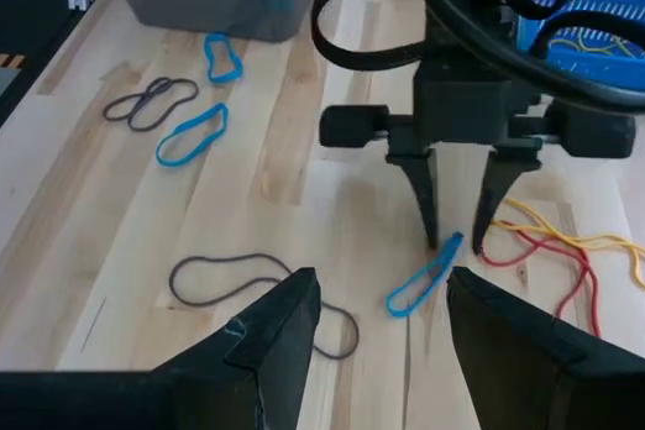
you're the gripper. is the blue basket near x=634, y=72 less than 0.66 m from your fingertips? Yes
